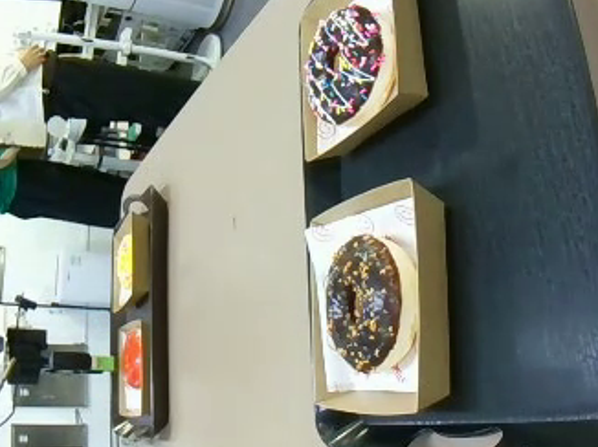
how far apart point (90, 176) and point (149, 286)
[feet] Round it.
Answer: 8 ft
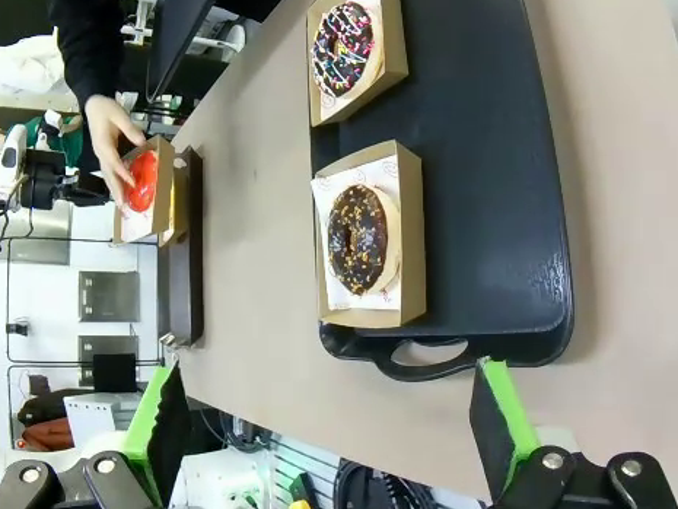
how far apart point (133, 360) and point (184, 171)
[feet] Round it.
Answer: 6 ft
